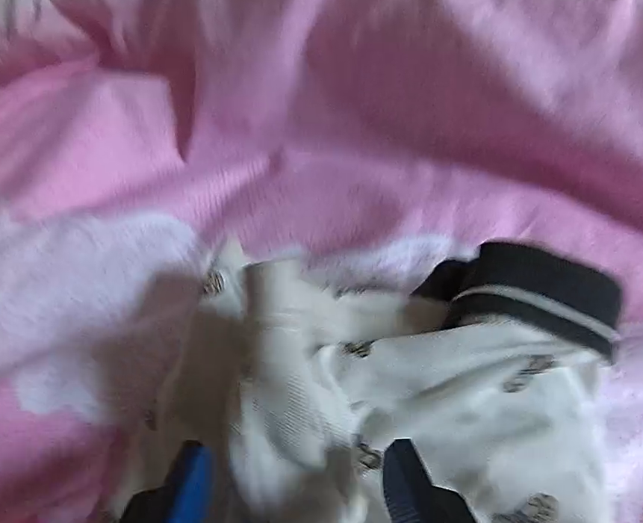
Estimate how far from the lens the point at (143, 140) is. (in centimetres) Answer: Around 29.5 cm.
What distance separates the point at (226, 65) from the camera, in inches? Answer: Maybe 10.7 in.
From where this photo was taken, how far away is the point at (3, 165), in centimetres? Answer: The depth is 27.4 cm.
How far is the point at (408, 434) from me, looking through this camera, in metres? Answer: Its depth is about 0.132 m.
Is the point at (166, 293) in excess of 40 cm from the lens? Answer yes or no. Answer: No.
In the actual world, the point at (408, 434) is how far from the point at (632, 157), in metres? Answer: About 0.178 m, straight-line.
